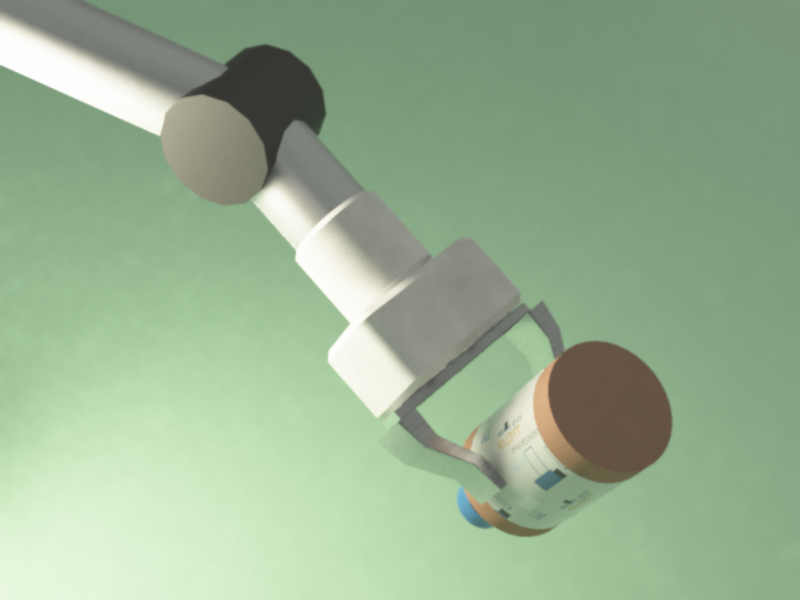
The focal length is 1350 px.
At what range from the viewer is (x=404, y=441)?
2.151 feet

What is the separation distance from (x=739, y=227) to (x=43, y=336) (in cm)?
70.2

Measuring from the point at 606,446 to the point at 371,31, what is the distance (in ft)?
3.643

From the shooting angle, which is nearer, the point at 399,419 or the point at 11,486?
the point at 399,419

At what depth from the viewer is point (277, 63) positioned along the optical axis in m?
0.704

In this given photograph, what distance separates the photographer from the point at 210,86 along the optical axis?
677 millimetres

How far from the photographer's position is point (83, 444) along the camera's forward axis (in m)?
1.031

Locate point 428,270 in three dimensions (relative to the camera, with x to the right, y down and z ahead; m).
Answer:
(0.014, -0.015, 0.678)

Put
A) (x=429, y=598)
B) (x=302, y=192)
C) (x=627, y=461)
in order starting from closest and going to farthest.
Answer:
(x=627, y=461) < (x=302, y=192) < (x=429, y=598)

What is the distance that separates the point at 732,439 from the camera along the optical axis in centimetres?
112.0

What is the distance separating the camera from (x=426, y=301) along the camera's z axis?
2.195 ft

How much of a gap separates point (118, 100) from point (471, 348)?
22.0 centimetres

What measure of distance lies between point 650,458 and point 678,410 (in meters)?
0.533

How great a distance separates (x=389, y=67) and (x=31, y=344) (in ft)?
2.057

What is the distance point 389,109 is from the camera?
1.498m

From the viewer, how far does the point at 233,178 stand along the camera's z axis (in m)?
0.689

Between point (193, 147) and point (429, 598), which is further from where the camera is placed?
point (429, 598)

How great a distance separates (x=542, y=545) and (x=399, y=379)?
38.9 cm

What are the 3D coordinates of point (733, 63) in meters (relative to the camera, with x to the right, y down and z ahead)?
(0.417, -0.296, 1.690)

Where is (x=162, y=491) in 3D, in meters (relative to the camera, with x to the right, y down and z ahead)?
(-0.176, 0.142, 1.001)

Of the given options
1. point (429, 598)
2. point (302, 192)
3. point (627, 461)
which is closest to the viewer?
point (627, 461)

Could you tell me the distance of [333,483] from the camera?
1.028 metres

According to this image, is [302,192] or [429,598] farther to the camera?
[429,598]
